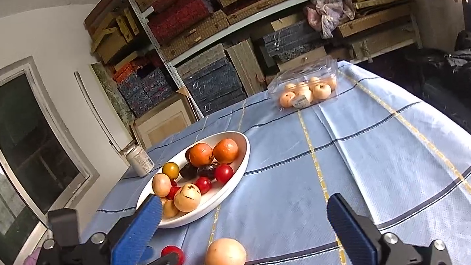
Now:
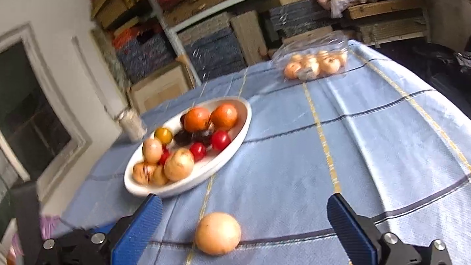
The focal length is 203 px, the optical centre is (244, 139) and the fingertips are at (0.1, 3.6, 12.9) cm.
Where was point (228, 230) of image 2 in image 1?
[234, 252]
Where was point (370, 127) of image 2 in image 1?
[360, 148]
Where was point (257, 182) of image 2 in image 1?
[259, 209]
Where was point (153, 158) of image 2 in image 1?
[163, 193]
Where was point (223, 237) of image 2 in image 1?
[230, 259]
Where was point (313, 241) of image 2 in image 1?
[310, 257]
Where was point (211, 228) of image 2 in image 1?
[219, 252]
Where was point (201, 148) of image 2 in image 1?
[206, 181]
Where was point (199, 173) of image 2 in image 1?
[206, 205]
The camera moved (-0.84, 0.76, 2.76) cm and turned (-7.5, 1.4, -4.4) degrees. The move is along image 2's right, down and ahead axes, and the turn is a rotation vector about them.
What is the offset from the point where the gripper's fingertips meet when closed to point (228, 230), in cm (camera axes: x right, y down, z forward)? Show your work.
In image 1: (234, 252)
Lens distortion: too large to triangulate
Estimated depth ≈ 17.7 cm
Right of the camera ≈ -1.5 cm
Down from the camera ≈ 8.6 cm
Offset = (right, down, depth) − fingertips = (-1.5, 8.6, 17.7) − (0.1, 3.6, 12.9) = (-1.6, 5.0, 4.8) cm
Would the fingertips close on that exact spot? no
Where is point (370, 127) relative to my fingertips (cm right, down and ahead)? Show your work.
In image 1: (360, 148)
Lens distortion: too large to triangulate
Estimated depth ≈ 22.8 cm
Right of the camera ≈ 16.7 cm
Down from the camera ≈ -1.6 cm
Offset = (right, down, depth) − fingertips = (16.7, -1.6, 22.8) − (0.1, 3.6, 12.9) = (16.6, -5.2, 9.9) cm
Would the fingertips close on that exact spot? no
